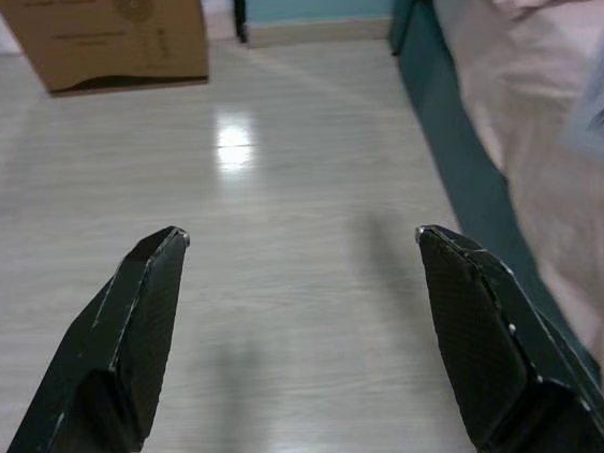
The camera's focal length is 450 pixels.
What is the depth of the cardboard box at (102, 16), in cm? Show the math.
True span ≈ 41.7 cm
Endpoints: (3, 16), (202, 16)
Apparent span = 202 − 3 = 199 px
Depth = focal length × true span / apparent span = 450 × 41.7 / 199 = 94.3 cm
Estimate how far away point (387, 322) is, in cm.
83.0
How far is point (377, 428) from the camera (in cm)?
73.8
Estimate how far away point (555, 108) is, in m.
0.61
